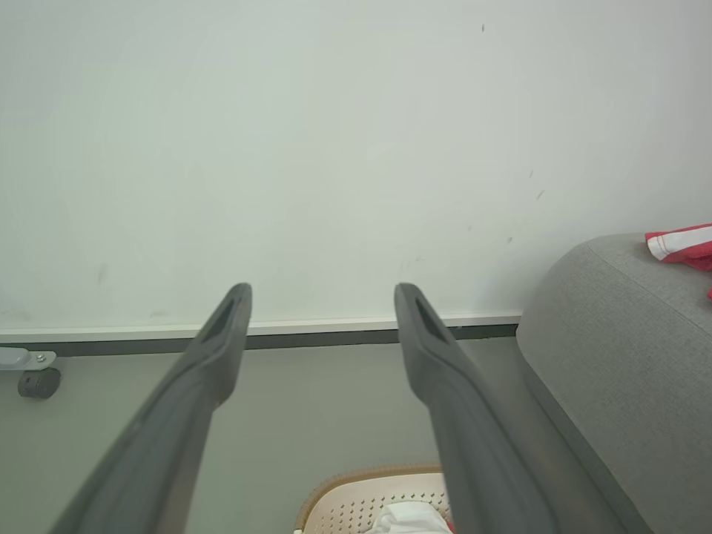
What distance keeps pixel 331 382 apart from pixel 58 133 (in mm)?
629

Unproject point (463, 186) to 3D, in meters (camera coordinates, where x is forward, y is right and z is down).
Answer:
(0.662, 0.189, -0.141)

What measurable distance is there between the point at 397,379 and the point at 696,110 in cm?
72.5

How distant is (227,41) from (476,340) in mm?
752

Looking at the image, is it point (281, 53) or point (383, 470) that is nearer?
point (383, 470)

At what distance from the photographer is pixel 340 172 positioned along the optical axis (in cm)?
60.7

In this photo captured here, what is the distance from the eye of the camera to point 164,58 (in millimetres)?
477

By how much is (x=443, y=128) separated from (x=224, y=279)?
465 millimetres

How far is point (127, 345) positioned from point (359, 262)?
513 millimetres

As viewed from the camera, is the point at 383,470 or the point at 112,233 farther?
the point at 112,233

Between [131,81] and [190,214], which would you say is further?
[190,214]

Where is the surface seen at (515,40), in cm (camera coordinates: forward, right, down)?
(55.4, 23.3, -33.2)

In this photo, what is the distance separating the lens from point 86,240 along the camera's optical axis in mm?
581

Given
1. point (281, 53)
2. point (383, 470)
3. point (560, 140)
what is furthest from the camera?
point (560, 140)

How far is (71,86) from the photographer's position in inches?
18.48

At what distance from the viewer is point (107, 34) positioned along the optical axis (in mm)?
450

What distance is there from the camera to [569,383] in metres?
0.57

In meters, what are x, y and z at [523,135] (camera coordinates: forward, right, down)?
(0.634, 0.280, -0.219)

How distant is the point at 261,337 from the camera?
753 millimetres

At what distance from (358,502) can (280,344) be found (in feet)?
1.30

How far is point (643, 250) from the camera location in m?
0.55

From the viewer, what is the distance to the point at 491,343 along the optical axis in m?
0.85

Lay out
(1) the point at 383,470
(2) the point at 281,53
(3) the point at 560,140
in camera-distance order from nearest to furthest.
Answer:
(1) the point at 383,470
(2) the point at 281,53
(3) the point at 560,140
